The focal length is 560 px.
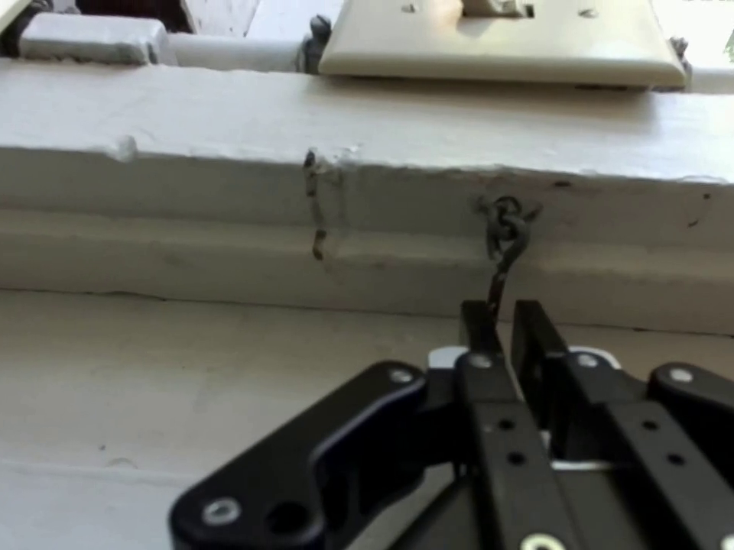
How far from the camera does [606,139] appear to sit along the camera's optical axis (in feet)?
0.541

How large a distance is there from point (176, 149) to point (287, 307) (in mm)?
67

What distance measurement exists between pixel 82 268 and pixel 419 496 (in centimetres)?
13.7

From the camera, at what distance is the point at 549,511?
73 mm

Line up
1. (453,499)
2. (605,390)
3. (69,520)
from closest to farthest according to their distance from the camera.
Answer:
1. (453,499)
2. (605,390)
3. (69,520)

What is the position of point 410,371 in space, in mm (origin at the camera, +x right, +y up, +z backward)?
(10, -21, -120)

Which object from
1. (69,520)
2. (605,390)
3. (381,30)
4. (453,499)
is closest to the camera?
(453,499)

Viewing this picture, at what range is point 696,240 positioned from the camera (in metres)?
0.168

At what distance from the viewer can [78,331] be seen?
20.2cm

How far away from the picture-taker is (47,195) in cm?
18.3

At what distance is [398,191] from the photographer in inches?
6.59

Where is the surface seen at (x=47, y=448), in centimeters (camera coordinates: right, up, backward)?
(-9.6, -5.2, -17.5)

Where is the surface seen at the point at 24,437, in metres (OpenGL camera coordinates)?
(-0.104, -0.050, -0.178)

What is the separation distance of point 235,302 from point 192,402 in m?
0.039

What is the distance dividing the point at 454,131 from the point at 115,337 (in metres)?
0.135

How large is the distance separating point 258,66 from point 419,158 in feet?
0.264

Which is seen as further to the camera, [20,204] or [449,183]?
[20,204]

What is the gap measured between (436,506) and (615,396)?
0.044 meters

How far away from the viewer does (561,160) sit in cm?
16.0

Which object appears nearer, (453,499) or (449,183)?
(453,499)

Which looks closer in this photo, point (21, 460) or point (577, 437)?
point (577, 437)

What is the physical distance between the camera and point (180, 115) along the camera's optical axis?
0.177 m

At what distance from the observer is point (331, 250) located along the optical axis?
0.595ft
